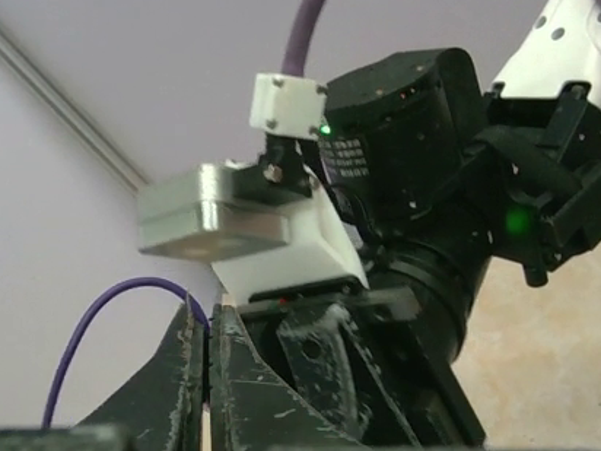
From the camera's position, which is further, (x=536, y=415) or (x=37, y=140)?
(x=37, y=140)

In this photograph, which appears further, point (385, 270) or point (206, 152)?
point (206, 152)

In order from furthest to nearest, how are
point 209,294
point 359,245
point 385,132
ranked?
point 209,294 → point 359,245 → point 385,132

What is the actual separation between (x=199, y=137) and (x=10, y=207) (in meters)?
0.301

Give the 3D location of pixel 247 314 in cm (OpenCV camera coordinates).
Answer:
(-2.1, 3.4, 23.8)

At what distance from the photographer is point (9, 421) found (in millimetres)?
718

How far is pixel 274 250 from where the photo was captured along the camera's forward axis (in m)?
0.223

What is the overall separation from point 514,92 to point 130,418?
30.1cm

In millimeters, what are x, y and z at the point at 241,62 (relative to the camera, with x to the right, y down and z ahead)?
(-83, -223, 864)

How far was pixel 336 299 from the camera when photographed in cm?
23.0

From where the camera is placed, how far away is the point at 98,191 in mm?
967

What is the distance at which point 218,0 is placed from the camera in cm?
80.3

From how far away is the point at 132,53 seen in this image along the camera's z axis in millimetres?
872

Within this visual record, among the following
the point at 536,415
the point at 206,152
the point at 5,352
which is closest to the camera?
the point at 536,415

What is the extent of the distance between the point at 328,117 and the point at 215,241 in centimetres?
8.1

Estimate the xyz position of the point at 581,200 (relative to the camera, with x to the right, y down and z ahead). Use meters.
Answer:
(0.121, -0.011, 0.296)

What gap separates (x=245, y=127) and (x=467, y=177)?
68.3 centimetres

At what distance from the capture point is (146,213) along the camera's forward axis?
0.208m

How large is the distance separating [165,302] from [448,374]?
825 millimetres

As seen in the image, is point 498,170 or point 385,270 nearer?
point 385,270

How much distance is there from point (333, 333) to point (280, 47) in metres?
0.682

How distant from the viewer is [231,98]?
90.7cm

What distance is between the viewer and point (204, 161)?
3.262 feet
